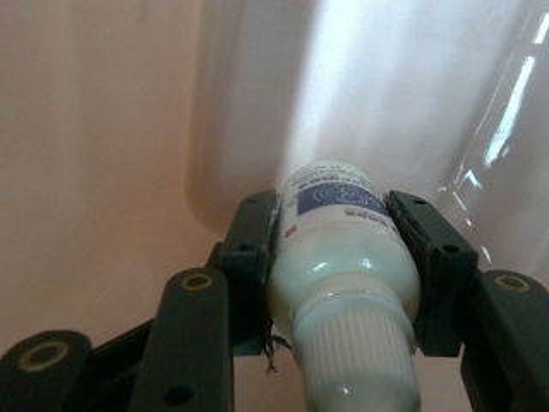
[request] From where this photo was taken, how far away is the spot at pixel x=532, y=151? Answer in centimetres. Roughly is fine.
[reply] Approx. 12 cm.
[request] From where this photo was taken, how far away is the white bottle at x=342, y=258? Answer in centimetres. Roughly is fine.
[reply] Approx. 7 cm.
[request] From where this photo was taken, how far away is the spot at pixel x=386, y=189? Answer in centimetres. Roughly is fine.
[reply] Approx. 14 cm.
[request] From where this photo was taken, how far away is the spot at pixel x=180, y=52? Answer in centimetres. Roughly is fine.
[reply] Approx. 12 cm.
